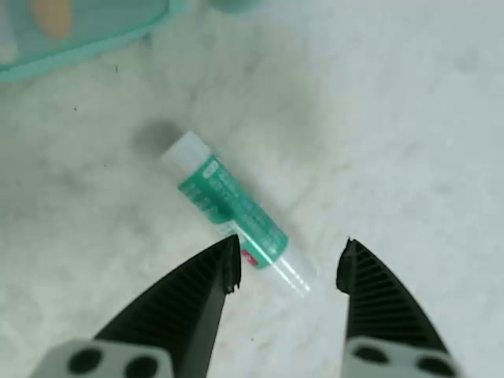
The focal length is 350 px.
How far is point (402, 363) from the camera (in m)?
0.076
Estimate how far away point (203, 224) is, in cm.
16.2
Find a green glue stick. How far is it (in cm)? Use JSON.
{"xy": [205, 181], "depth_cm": 14.0}
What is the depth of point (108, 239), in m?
0.154
